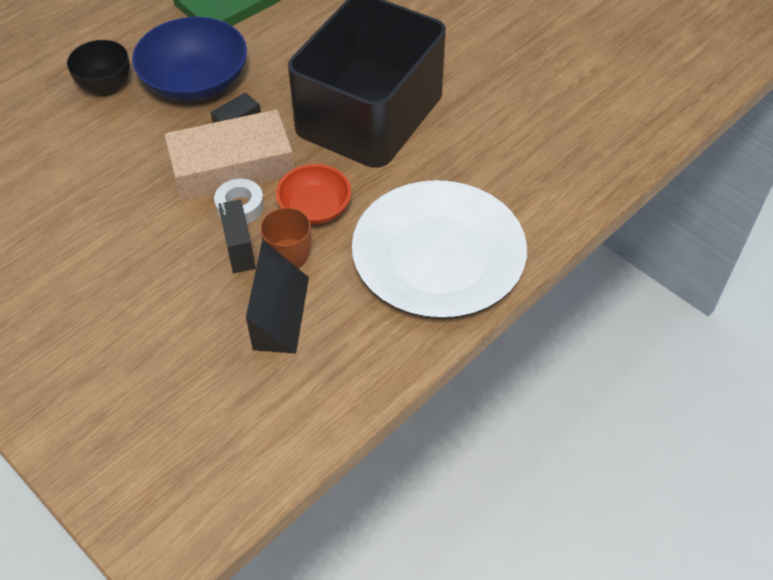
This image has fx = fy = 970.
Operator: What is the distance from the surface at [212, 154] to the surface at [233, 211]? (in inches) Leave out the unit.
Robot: 4
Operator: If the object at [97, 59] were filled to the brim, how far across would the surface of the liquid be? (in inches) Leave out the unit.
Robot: 3
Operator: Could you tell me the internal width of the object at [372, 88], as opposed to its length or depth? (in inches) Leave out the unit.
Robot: 5
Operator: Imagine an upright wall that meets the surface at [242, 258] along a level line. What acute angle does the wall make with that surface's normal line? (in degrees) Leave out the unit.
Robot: 90
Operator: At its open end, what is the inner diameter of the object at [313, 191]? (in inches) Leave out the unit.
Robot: 3
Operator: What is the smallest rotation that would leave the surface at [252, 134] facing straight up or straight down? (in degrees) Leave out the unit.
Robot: 0
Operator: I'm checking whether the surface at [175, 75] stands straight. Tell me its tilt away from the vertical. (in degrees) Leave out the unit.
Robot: 88
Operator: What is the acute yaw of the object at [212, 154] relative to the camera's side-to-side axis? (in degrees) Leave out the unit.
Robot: 17
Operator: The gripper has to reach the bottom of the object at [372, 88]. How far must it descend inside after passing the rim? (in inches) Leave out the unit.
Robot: 4
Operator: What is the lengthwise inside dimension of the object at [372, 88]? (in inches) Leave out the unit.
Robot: 7
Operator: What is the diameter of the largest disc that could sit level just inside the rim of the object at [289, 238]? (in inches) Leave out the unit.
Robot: 2
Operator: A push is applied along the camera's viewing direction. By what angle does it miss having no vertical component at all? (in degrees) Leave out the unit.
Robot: 54
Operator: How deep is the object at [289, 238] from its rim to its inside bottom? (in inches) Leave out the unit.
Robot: 2
